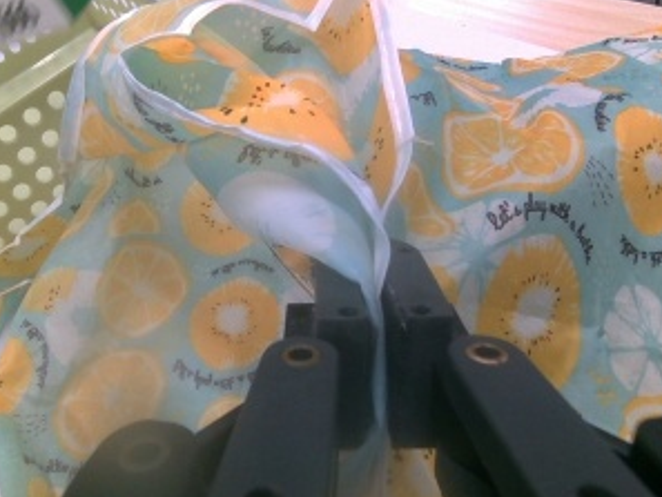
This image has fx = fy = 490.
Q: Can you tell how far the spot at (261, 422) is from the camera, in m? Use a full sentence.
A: The spot at (261, 422) lies at roughly 0.058 m from the camera.
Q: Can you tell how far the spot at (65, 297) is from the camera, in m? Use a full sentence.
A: The spot at (65, 297) lies at roughly 0.226 m from the camera.
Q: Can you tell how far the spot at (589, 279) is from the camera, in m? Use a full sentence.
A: The spot at (589, 279) lies at roughly 0.186 m from the camera.
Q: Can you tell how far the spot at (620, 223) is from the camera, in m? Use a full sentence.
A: The spot at (620, 223) lies at roughly 0.183 m from the camera.
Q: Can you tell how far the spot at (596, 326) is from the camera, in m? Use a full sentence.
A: The spot at (596, 326) lies at roughly 0.190 m from the camera.
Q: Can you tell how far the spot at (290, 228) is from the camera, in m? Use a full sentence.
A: The spot at (290, 228) lies at roughly 0.105 m from the camera.
